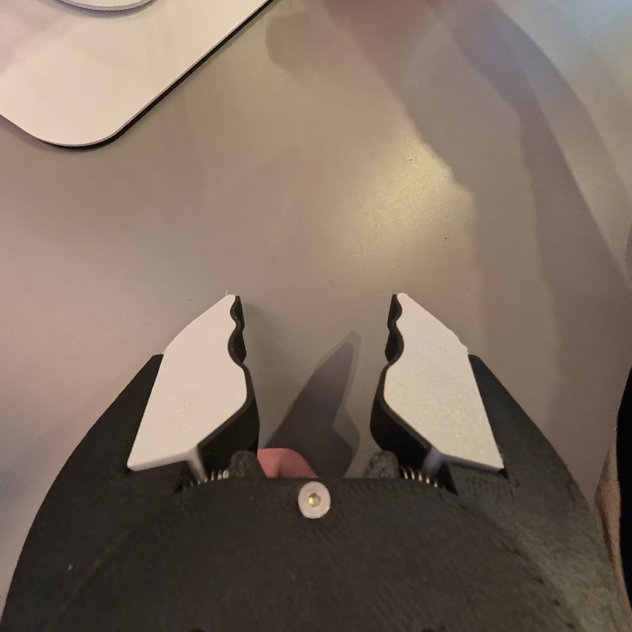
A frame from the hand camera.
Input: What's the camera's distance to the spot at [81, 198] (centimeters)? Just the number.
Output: 14.1
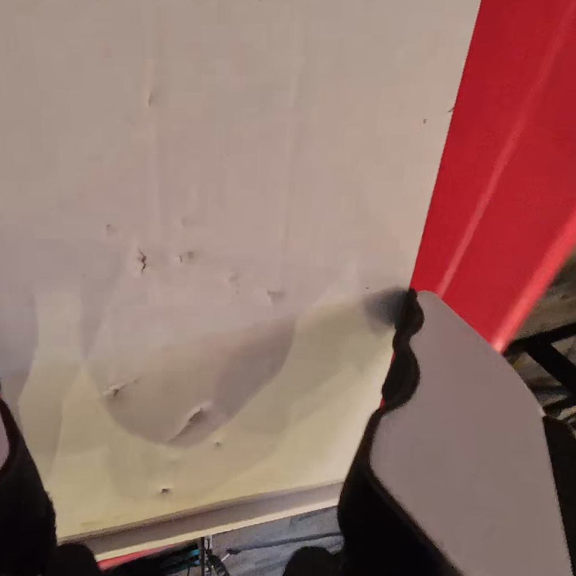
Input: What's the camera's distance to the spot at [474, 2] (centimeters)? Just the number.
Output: 10.1
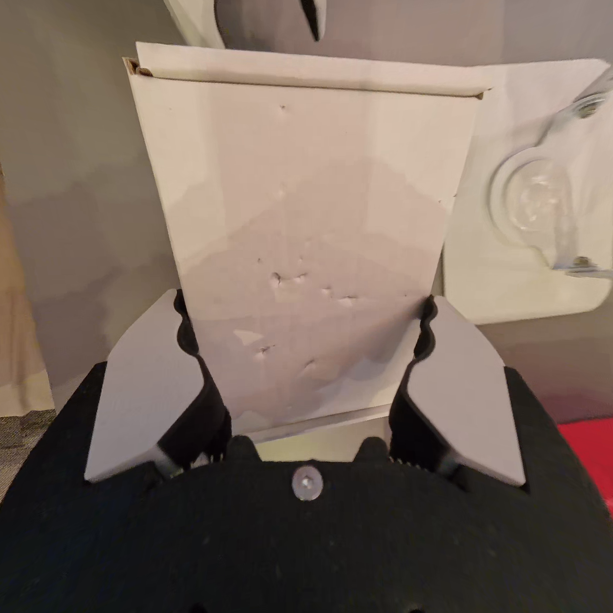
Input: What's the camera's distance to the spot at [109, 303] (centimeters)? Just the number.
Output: 22.8
